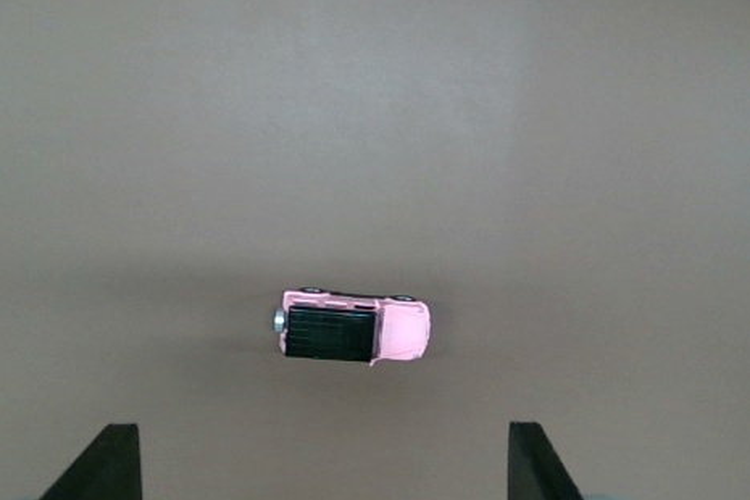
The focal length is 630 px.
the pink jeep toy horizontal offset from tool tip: Left by 25 mm
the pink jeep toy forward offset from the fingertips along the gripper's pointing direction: 338 mm
